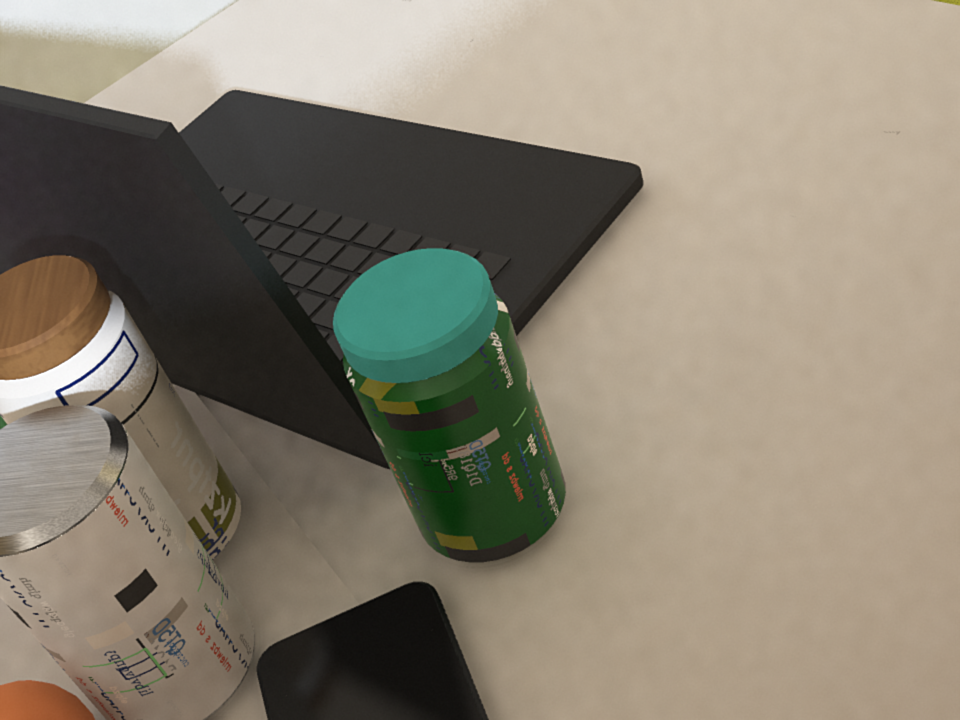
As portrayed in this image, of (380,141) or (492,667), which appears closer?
(492,667)

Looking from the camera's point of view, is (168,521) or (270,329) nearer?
(168,521)

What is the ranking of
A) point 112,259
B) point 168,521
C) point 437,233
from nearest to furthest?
point 168,521 < point 112,259 < point 437,233

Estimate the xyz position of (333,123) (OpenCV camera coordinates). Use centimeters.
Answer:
(-8.7, -14.0, 76.2)

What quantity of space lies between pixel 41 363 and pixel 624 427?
0.23m

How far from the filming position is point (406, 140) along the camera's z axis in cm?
72.7

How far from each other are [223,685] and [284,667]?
2.3 centimetres

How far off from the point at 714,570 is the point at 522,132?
32.9cm

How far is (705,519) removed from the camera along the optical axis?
0.50 meters

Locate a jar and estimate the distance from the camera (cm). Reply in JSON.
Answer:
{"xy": [451, 403], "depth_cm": 44.5}

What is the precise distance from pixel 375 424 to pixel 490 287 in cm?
6.6

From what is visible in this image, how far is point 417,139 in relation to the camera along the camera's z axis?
28.53 inches

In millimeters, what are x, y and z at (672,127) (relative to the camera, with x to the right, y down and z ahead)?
(104, -125, 692)

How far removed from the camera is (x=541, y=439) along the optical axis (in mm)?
489

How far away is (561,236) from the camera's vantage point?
626 millimetres

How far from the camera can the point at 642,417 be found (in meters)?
0.55

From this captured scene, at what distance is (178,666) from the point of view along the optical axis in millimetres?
464

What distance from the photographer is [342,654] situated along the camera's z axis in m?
0.48
